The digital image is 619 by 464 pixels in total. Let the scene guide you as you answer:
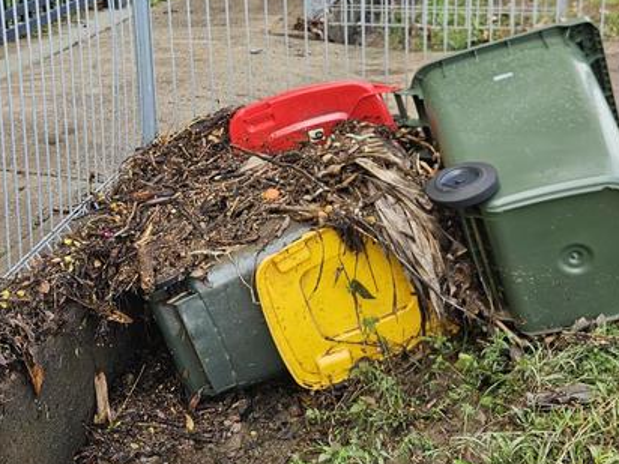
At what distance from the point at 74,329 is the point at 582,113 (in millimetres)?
2018

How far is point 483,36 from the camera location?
803cm

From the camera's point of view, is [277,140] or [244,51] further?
[244,51]

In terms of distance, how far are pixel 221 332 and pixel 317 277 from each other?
1.33 feet

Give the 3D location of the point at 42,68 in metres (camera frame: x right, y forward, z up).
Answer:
(-1.06, 4.06, 0.65)

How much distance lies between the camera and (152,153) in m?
4.69

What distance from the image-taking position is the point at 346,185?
3925mm

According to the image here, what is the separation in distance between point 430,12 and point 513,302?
16.3ft

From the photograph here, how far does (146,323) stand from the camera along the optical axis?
4.32 metres

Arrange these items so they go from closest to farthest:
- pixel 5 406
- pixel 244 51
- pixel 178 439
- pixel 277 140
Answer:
1. pixel 5 406
2. pixel 178 439
3. pixel 277 140
4. pixel 244 51

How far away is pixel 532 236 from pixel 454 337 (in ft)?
1.79

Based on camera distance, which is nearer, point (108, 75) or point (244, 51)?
point (108, 75)

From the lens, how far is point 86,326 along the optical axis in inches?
151

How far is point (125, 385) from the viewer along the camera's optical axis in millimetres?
4165

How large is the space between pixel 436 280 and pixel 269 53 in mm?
4241

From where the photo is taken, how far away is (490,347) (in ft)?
12.2

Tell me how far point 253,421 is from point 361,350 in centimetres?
52

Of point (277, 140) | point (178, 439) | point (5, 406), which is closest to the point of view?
point (5, 406)

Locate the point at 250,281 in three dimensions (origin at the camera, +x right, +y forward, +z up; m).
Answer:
(-0.21, 3.68, -0.18)

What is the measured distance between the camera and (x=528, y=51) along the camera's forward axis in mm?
4130

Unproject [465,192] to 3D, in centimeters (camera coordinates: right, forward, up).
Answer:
(54, 359, 14)

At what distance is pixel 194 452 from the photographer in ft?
12.5

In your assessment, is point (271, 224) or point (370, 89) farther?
point (370, 89)
